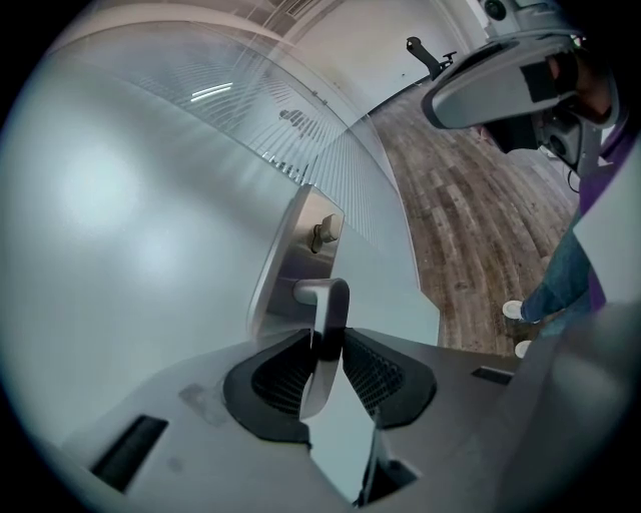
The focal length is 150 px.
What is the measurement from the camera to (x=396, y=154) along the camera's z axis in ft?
5.180

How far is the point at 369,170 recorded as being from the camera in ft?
2.894

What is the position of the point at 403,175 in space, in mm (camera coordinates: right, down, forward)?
(832, -821, 1360)

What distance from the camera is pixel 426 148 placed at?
4.134 ft

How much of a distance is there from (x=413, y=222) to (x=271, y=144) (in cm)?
112.3

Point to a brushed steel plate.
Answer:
(289, 261)

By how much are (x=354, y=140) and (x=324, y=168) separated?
0.679 metres

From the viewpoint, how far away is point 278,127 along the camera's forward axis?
0.390 m

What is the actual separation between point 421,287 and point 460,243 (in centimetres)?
37.7

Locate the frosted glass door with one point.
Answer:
(121,201)

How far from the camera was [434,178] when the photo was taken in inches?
42.23

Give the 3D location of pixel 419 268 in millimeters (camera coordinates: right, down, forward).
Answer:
(638, 87, 905)

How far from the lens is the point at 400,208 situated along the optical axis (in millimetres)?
1130

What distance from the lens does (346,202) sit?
529 millimetres

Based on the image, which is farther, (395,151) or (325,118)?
(395,151)

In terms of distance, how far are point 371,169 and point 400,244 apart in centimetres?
54.1

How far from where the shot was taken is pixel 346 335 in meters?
0.094

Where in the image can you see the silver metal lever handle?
(324, 301)

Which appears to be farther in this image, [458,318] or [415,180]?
[415,180]

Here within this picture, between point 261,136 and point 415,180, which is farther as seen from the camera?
point 415,180
